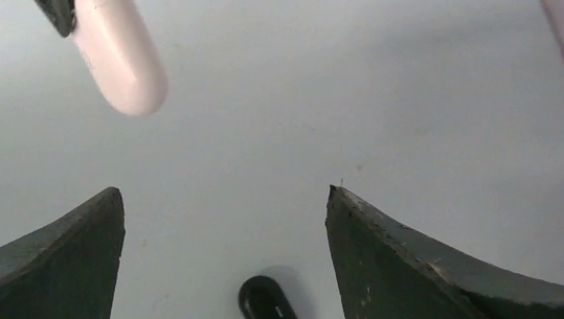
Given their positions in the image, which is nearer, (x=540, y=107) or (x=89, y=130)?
(x=89, y=130)

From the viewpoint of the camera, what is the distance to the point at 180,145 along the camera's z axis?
41.5 centimetres

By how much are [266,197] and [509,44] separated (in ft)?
1.008

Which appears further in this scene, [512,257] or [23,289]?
[512,257]

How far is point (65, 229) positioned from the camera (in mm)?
99

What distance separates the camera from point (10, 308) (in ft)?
0.218

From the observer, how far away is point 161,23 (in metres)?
0.437

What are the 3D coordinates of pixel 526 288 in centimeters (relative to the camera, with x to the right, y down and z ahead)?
(3.9, 2.1, 7.8)

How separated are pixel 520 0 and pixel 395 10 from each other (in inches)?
5.63

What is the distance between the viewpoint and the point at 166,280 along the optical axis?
0.389m

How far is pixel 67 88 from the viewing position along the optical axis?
0.407m

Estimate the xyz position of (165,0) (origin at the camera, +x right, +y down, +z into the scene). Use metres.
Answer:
(-0.119, -0.162, 0.443)

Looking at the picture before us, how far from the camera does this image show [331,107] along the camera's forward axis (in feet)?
1.475

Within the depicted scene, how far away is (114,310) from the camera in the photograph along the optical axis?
1.234 ft

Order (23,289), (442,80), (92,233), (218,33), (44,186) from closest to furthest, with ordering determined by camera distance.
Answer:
(23,289) < (92,233) < (44,186) < (218,33) < (442,80)

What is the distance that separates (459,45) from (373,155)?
15.6cm

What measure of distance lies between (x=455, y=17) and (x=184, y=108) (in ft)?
0.994

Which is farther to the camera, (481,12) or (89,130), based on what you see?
(481,12)

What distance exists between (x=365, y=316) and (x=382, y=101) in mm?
368

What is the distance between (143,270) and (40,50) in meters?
0.234

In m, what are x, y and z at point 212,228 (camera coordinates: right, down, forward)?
(-0.064, 0.062, 0.405)

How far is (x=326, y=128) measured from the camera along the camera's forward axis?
17.49 inches

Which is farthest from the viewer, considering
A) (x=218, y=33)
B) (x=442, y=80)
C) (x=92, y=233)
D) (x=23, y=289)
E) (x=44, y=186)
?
(x=442, y=80)
